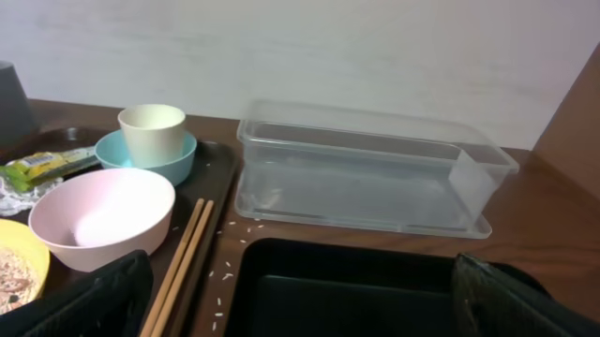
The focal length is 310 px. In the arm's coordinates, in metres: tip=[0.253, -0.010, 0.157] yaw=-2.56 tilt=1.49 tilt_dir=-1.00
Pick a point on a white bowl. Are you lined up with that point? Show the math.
White bowl: pixel (100, 218)
Spot straight below the gripper: below the image
Gap right in the image ~ -0.196 m
Gap up in the image ~ 0.183 m
Image right, in the arm's axes = (cos(yaw), sin(yaw)) = (cos(-2.56), sin(-2.56)) = (-0.836, -0.549)
Image up, in the arm's axes = (-sin(yaw), cos(yaw)) = (0.549, -0.836)
Move = gap right * image right + gap up * image up = -0.196 * (-0.836, -0.549) + 0.183 * (0.549, -0.836) = (0.264, -0.045) m
Target = tip + move = (0.253, -0.010) + (0.264, -0.045) = (0.517, -0.055) m
Length of the move = sqrt(0.264**2 + (-0.045)**2) = 0.268 m
Lined up (within 0.02 m)? 0.268 >= 0.02, so no
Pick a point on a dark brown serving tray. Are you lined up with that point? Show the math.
Dark brown serving tray: pixel (207, 183)
Spot straight below the gripper: below the image
Gap right in the image ~ -0.110 m
Gap up in the image ~ 0.277 m
Image right, in the arm's axes = (cos(yaw), sin(yaw)) = (cos(-2.56), sin(-2.56)) = (-0.836, -0.549)
Image up, in the arm's axes = (-sin(yaw), cos(yaw)) = (0.549, -0.836)
Move = gap right * image right + gap up * image up = -0.110 * (-0.836, -0.549) + 0.277 * (0.549, -0.836) = (0.244, -0.171) m
Target = tip + move = (0.253, -0.010) + (0.244, -0.171) = (0.497, -0.181) m
Length of the move = sqrt(0.244**2 + (-0.171)**2) = 0.298 m
Lined up (within 0.02 m)? 0.298 >= 0.02, so no
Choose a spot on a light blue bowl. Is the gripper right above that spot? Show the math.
Light blue bowl: pixel (111, 150)
Spot straight below the gripper: below the image
Gap right in the image ~ -0.228 m
Gap up in the image ~ 0.277 m
Image right, in the arm's axes = (cos(yaw), sin(yaw)) = (cos(-2.56), sin(-2.56)) = (-0.836, -0.549)
Image up, in the arm's axes = (-sin(yaw), cos(yaw)) = (0.549, -0.836)
Move = gap right * image right + gap up * image up = -0.228 * (-0.836, -0.549) + 0.277 * (0.549, -0.836) = (0.343, -0.106) m
Target = tip + move = (0.253, -0.010) + (0.343, -0.106) = (0.596, -0.116) m
Length of the move = sqrt(0.343**2 + (-0.106)**2) = 0.359 m
Lined up (within 0.02 m)? 0.359 >= 0.02, so no
